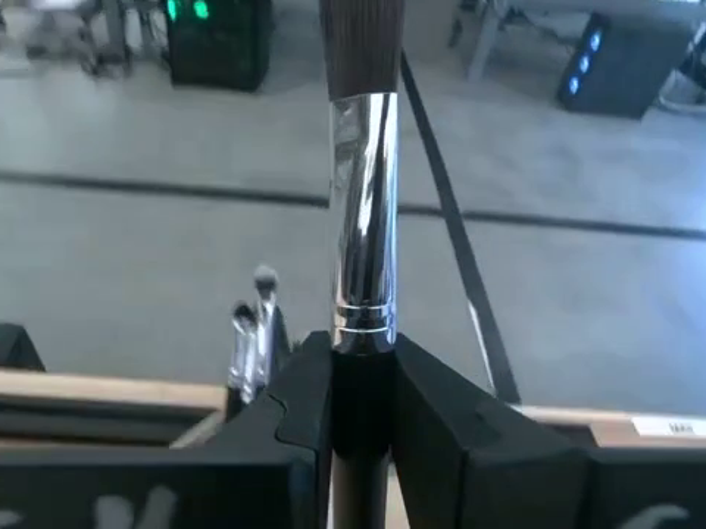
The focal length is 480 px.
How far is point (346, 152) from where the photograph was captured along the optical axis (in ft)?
0.277

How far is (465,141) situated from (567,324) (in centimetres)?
113.1

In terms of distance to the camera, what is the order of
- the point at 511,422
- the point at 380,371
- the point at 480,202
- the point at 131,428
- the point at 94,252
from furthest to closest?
the point at 480,202, the point at 94,252, the point at 131,428, the point at 380,371, the point at 511,422

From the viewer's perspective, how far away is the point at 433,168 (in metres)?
2.191

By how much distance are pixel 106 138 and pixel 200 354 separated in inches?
48.15

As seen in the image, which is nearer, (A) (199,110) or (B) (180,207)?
(B) (180,207)

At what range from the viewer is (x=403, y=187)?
2036mm

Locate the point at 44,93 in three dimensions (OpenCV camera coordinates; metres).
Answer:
(-1.485, -0.828, 2.173)

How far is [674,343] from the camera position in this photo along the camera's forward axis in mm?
1637

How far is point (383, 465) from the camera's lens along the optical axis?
0.097 m

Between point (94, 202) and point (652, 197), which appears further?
point (652, 197)

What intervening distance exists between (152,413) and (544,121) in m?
2.849

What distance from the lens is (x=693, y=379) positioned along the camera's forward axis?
1536 millimetres

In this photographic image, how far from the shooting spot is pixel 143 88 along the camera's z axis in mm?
2341

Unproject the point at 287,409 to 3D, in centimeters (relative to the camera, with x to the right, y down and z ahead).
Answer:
(-1.0, 2.1, 6.8)

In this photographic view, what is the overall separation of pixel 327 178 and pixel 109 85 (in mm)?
1286

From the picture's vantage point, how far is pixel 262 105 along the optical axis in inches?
94.25

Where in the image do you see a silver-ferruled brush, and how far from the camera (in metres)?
(362,162), 0.084 metres
